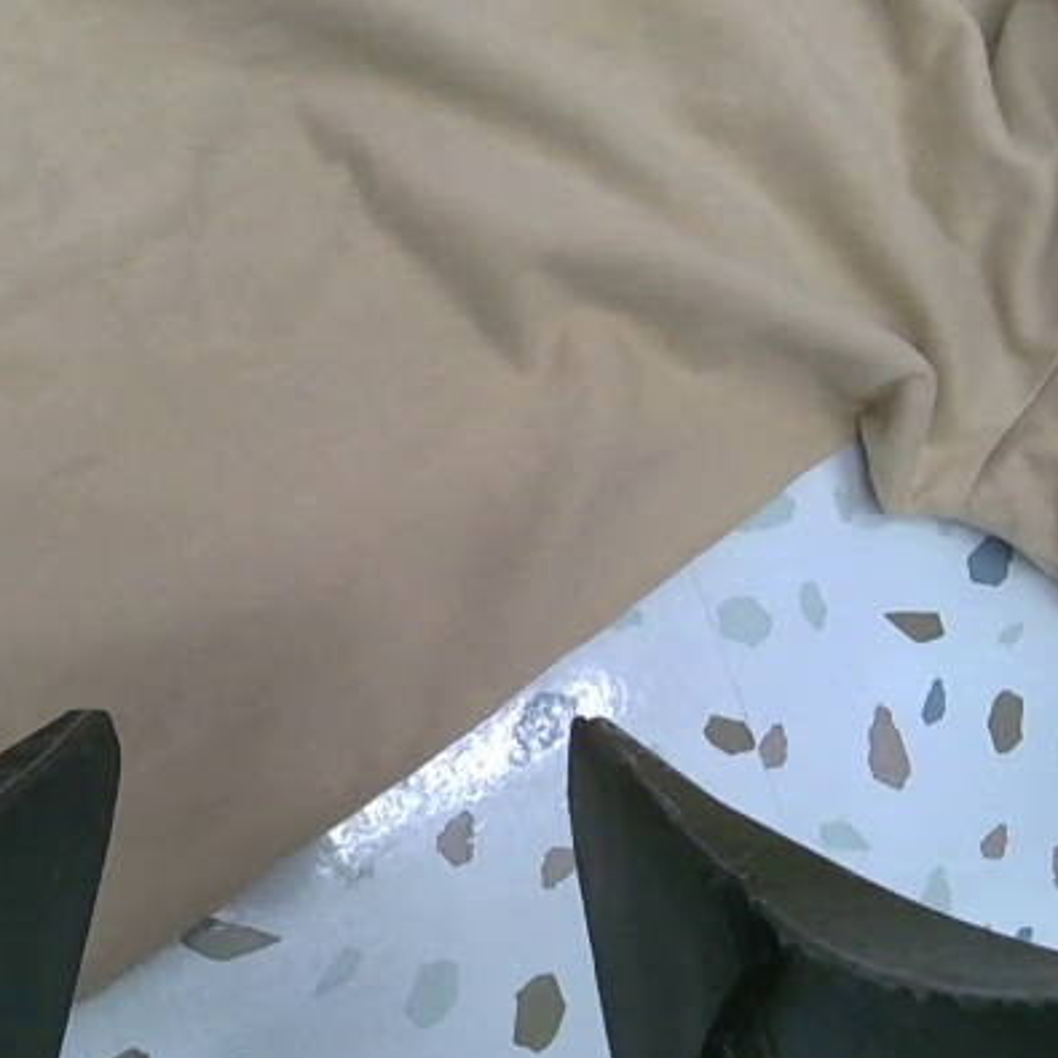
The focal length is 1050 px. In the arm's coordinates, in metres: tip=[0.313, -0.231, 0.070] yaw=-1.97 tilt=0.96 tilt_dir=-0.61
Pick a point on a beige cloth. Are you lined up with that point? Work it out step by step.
Beige cloth: pixel (223, 330)
Spot straight below the gripper: (265, 715)
Gap right in the picture ≈ -0.010 m
Gap up in the picture ≈ 0.075 m
Picture right, in the arm's axes = (cos(yaw), sin(yaw)) = (cos(-1.97), sin(-1.97)) = (-0.389, -0.921)
Picture up, in the arm's axes = (-sin(yaw), cos(yaw)) = (0.921, -0.389)
Move = gap right × picture right + gap up × picture up = -0.010 × (-0.389, -0.921) + 0.075 × (0.921, -0.389) = (0.073, -0.020) m
Target = tip + move = (0.313, -0.231) + (0.073, -0.020) = (0.386, -0.251) m
Distance to move = √(0.073² + (-0.020)²) = 0.076 m
Lined up (within 0.02 m)? 0.076 ≥ 0.02, so no
